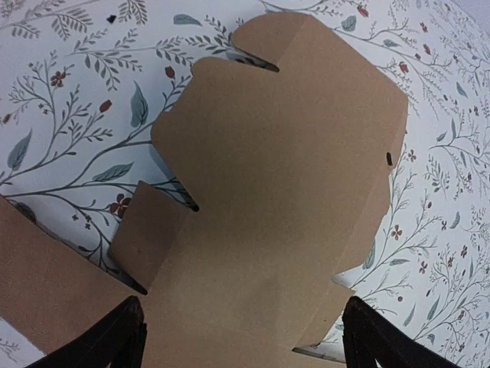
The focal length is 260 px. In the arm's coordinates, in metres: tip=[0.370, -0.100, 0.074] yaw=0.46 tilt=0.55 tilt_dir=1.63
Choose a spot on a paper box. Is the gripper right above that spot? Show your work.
Paper box: at (283, 152)
Spot straight below the gripper: (221, 276)
Offset right in the picture ≈ 0.038 m
Offset up in the picture ≈ 0.074 m
Picture right, in the arm's axes = (cos(yaw), sin(yaw)) = (cos(0.46), sin(0.46)) = (0.896, 0.444)
Picture up, in the arm's axes = (-sin(yaw), cos(yaw)) = (-0.444, 0.896)
Move = offset right × picture right + offset up × picture up = 0.038 × (0.896, 0.444) + 0.074 × (-0.444, 0.896) = (0.001, 0.083) m
Goal = tip + move = (0.370, -0.100) + (0.001, 0.083) = (0.371, -0.017) m
Length of the move = √(0.001² + 0.083²) = 0.083 m
Lined up (within 0.02 m)? 0.083 ≥ 0.02, so no
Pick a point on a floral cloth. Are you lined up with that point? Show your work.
Floral cloth: at (93, 68)
Spot straight below the gripper: (221, 276)
Offset right in the picture ≈ -0.093 m
Offset up in the picture ≈ 0.137 m
Picture right, in the arm's axes = (cos(yaw), sin(yaw)) = (cos(0.46), sin(0.46)) = (0.896, 0.444)
Picture up, in the arm's axes = (-sin(yaw), cos(yaw)) = (-0.444, 0.896)
Move = offset right × picture right + offset up × picture up = -0.093 × (0.896, 0.444) + 0.137 × (-0.444, 0.896) = (-0.144, 0.081) m
Goal = tip + move = (0.370, -0.100) + (-0.144, 0.081) = (0.226, -0.019) m
Length of the move = √((-0.144)² + 0.081²) = 0.165 m
Lined up (within 0.02 m)? 0.165 ≥ 0.02, so no
